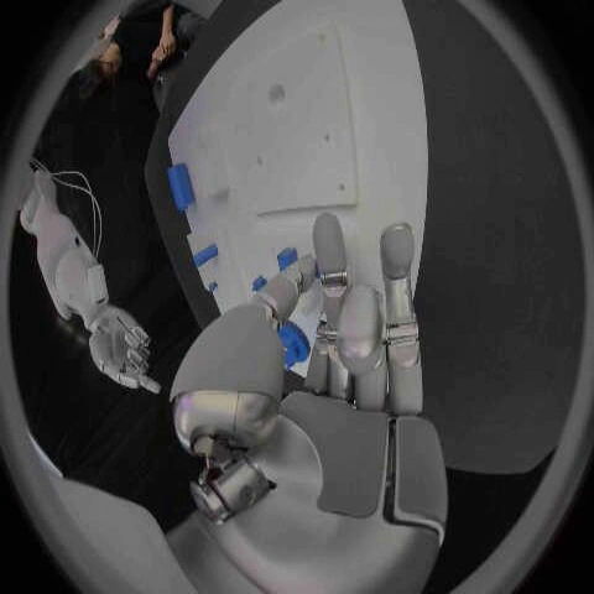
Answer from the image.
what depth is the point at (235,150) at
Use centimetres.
14.7

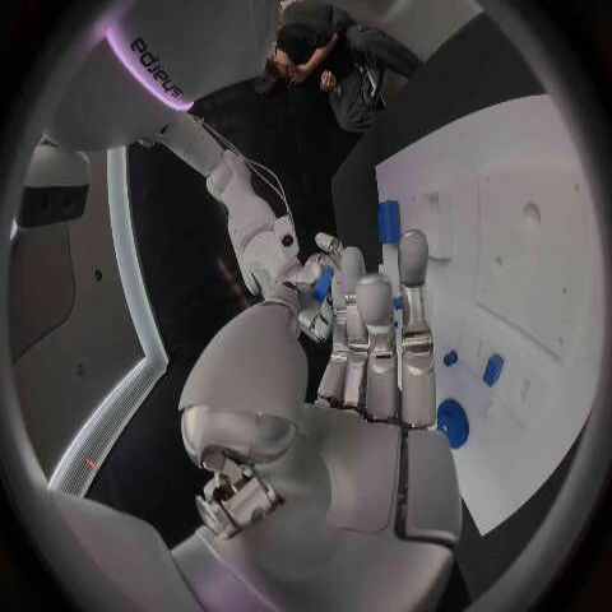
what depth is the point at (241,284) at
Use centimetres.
142.2

